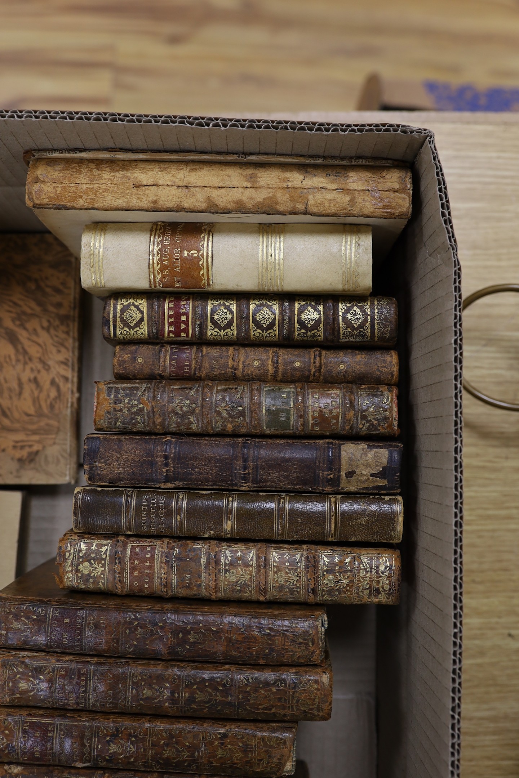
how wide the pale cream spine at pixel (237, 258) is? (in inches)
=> ~1.5 inches.
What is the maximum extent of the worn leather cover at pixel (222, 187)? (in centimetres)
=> ~21.2 centimetres.
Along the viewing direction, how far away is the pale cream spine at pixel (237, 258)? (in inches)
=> ~15.6 inches.
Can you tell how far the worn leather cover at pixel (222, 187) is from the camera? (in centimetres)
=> ~38.7 centimetres.
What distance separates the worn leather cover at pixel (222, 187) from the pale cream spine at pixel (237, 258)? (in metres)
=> ~0.040 metres.
